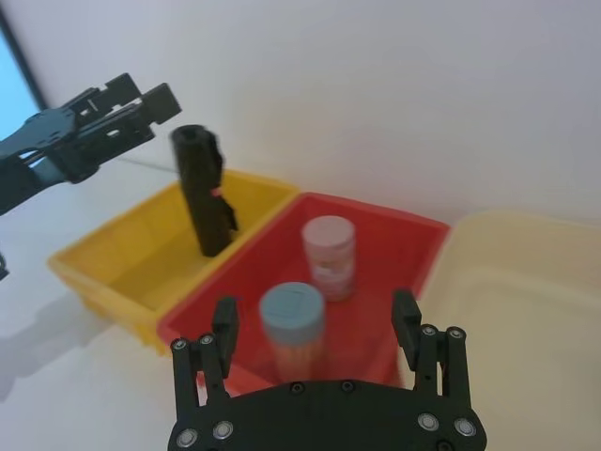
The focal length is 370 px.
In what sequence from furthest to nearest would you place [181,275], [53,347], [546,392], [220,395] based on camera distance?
[181,275] > [53,347] > [546,392] > [220,395]

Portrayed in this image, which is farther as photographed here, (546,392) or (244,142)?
(244,142)

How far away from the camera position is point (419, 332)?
15.2cm

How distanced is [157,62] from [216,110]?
0.124m

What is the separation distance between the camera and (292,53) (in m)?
0.446

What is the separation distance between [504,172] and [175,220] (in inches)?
16.19

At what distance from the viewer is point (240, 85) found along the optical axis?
0.510 m

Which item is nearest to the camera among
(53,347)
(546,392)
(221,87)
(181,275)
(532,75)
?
(546,392)

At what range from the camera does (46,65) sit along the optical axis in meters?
0.728

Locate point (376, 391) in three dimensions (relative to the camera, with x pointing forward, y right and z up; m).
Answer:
(0.112, 0.022, -0.051)

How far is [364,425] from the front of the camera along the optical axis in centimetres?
10.2

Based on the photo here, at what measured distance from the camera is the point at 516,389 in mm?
303

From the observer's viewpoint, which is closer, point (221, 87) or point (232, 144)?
point (221, 87)

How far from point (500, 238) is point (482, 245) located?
1.9 centimetres

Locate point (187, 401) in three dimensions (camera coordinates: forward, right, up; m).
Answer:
(0.126, -0.040, -0.061)

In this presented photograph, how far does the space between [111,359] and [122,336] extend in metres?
0.026

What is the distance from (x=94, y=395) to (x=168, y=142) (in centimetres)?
45.2

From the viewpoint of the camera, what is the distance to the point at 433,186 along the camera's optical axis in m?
0.447

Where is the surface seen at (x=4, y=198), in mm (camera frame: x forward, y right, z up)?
(215, -176, 16)

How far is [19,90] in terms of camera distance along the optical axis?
0.734 m

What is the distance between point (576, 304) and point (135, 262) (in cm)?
49.5

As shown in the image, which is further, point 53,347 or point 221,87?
point 221,87

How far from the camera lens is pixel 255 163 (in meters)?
0.573
